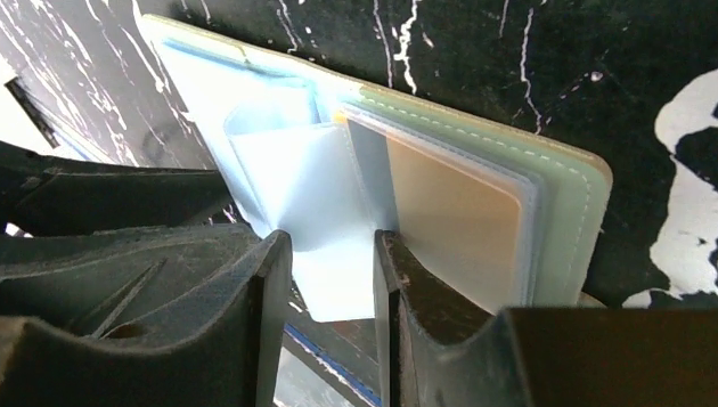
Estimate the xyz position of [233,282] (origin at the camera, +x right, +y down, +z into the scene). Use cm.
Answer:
(-2.5, 1.6, 10.0)

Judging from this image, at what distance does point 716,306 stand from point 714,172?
3.1cm

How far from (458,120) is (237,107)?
7.2cm

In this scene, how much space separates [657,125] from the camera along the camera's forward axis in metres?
0.08

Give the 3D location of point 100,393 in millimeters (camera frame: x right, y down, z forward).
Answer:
(-24, 18, 46)

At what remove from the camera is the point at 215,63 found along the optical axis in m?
0.15

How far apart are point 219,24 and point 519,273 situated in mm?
112

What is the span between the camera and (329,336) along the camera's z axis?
1.011 feet

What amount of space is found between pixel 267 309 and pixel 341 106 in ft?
0.18

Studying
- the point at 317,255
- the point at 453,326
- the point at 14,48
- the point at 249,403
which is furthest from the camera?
the point at 14,48

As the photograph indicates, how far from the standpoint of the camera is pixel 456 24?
0.09m

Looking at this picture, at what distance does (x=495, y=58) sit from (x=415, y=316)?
0.05 meters

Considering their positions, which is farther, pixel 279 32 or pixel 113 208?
pixel 113 208

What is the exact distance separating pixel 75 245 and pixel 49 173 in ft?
0.14

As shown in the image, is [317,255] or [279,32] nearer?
[279,32]

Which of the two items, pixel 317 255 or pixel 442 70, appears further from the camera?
pixel 317 255

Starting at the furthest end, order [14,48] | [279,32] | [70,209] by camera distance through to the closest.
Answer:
[14,48] → [70,209] → [279,32]

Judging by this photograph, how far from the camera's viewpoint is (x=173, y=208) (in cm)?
21.7

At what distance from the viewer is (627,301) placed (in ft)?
0.35

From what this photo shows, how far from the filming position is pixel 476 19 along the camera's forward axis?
0.09 meters

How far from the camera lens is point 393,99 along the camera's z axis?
0.375 feet

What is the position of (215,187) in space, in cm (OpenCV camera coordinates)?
(-6.4, -0.7, 22.0)

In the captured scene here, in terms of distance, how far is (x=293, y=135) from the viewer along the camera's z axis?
0.14 meters
